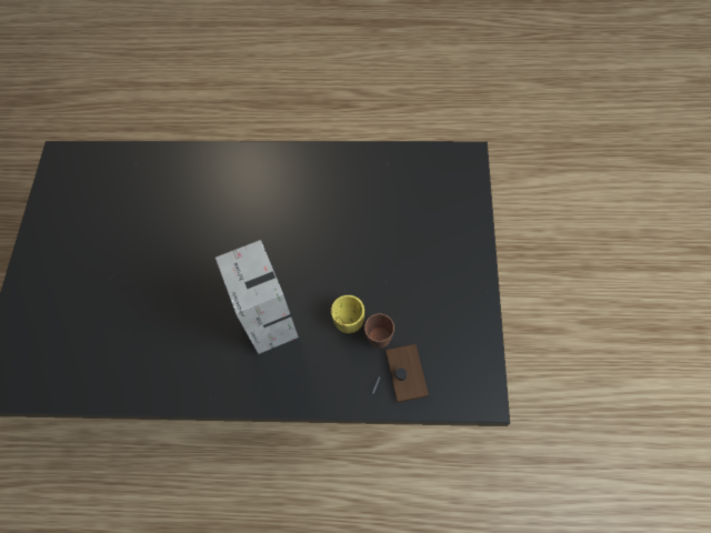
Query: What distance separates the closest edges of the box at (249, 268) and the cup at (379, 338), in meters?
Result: approx. 0.12 m
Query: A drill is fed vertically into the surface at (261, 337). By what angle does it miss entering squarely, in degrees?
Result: approx. 90 deg
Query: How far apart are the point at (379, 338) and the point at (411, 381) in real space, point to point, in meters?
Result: approx. 0.09 m
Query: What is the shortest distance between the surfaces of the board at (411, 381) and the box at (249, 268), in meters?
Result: approx. 0.15 m
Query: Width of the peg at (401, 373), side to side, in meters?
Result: approx. 0.02 m
